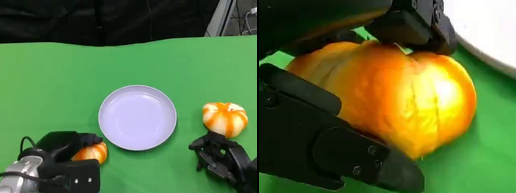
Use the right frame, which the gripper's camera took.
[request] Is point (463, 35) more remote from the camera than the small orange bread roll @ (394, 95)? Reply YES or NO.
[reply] YES
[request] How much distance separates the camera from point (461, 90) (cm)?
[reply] 14.0 cm
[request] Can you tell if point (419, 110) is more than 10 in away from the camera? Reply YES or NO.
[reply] NO
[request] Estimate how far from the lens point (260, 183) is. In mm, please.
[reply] 164 mm
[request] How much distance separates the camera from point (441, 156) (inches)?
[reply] 6.4 in
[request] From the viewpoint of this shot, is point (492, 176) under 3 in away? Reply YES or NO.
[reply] NO
